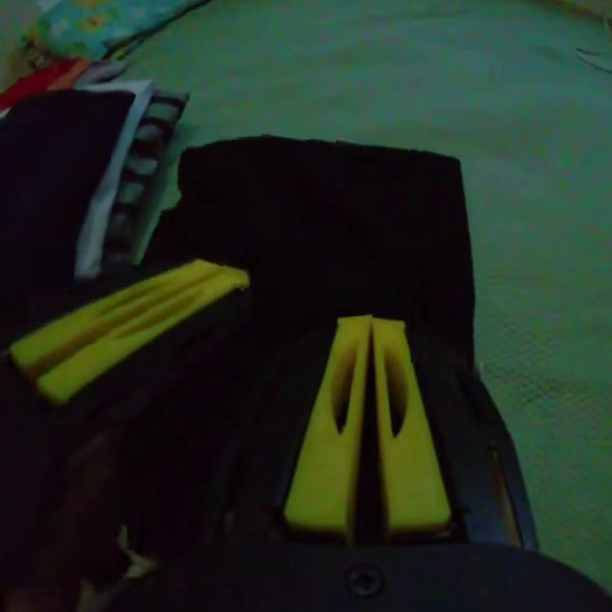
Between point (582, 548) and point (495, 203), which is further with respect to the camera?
point (495, 203)

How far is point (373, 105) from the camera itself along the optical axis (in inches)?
17.09

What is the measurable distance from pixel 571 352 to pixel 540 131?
35.3 cm

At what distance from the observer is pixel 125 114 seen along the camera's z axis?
341 mm

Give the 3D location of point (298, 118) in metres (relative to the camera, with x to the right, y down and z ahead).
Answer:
(-0.020, -0.272, 0.443)

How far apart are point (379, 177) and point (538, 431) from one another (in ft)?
1.01

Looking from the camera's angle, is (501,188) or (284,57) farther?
(284,57)

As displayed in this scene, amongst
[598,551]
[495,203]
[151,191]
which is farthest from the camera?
[151,191]

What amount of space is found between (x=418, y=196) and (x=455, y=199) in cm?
4.4

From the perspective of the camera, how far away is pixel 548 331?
25.6 centimetres

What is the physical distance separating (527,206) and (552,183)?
70mm

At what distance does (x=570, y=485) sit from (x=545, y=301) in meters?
0.18

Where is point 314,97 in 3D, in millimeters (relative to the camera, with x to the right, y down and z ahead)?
(0, -326, 465)

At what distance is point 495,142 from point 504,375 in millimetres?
325

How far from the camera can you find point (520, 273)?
0.29m

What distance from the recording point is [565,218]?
0.30 meters

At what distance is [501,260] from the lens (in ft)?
0.97

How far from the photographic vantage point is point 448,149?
0.37m

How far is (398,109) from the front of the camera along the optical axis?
424 millimetres

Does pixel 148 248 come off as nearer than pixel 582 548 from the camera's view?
No

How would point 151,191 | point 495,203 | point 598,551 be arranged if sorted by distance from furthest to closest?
point 151,191 > point 495,203 > point 598,551

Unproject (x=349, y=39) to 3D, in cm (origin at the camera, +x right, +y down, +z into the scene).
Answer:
(6.0, -56.3, 56.6)

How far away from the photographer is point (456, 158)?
35.5cm
